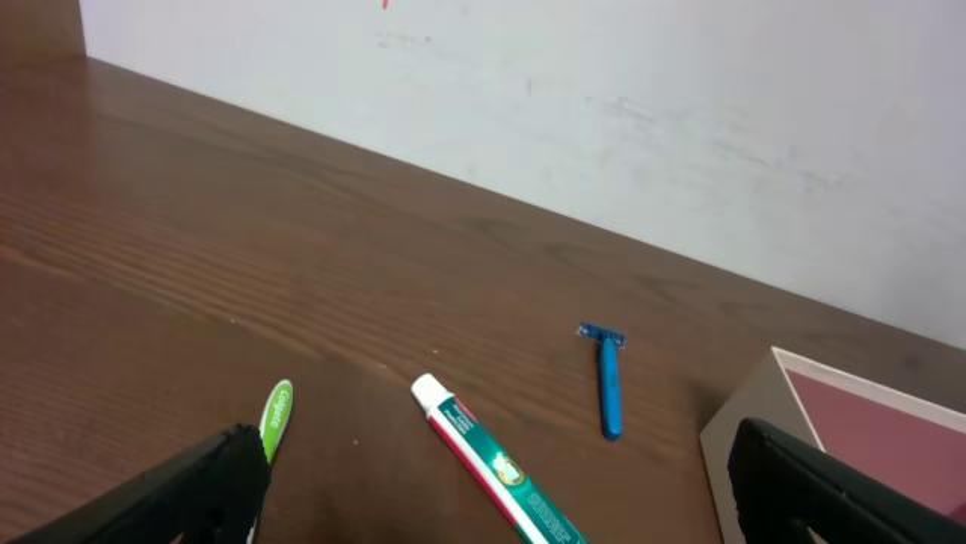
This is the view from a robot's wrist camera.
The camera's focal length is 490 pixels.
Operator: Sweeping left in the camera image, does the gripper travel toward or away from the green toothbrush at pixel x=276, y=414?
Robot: toward
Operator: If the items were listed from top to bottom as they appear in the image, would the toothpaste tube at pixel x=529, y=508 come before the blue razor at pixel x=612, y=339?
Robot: no
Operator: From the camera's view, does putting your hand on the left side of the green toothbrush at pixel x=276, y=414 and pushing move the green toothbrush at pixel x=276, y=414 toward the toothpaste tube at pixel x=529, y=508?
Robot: yes
